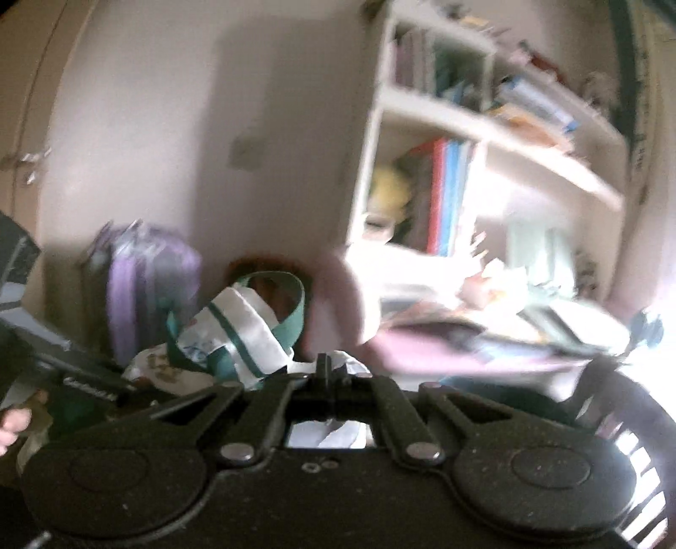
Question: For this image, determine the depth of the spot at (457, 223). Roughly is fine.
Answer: approximately 0.70 metres

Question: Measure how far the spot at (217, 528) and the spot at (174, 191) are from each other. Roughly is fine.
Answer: approximately 0.92 metres

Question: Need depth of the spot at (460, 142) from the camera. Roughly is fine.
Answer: approximately 0.65 metres

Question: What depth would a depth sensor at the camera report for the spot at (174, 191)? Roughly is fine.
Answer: approximately 0.79 metres

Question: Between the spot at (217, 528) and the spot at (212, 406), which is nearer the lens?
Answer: the spot at (217, 528)

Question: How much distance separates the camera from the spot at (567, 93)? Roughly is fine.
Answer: approximately 0.64 metres

